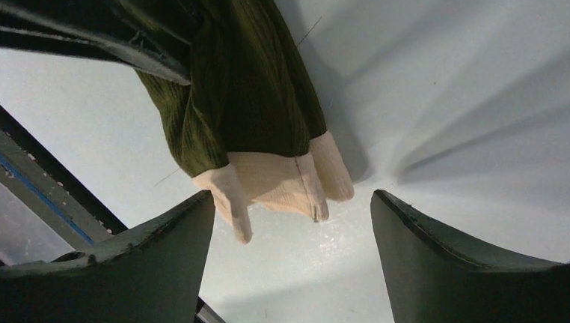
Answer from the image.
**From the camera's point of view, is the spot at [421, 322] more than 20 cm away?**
nope

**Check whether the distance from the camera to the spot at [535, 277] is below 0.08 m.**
yep

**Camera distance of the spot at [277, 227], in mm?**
It's 211 mm away.

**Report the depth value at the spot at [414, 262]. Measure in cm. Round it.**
Approximately 10 cm.

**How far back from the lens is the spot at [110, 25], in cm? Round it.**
It's 9 cm away.

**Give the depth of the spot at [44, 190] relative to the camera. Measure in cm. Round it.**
Estimated at 35 cm.

